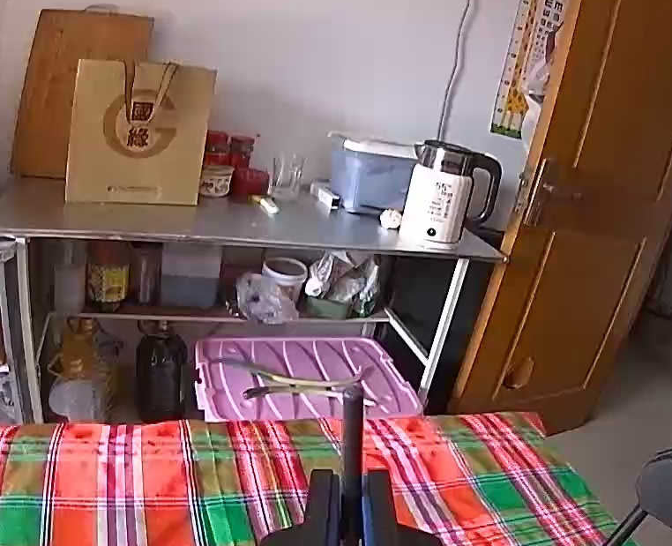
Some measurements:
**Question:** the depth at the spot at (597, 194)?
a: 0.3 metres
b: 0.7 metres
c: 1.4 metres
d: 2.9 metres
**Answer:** c

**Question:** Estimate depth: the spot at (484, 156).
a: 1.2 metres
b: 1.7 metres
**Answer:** a

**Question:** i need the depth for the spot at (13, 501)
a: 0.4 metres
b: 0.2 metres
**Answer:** a

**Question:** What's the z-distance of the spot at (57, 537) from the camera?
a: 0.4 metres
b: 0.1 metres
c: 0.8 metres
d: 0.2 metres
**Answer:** a

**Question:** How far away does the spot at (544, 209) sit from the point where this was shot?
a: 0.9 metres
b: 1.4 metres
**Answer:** b

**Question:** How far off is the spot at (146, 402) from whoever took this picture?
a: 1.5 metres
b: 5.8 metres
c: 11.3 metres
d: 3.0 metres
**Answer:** a

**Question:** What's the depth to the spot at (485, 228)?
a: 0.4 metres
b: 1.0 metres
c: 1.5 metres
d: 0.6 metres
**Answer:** c

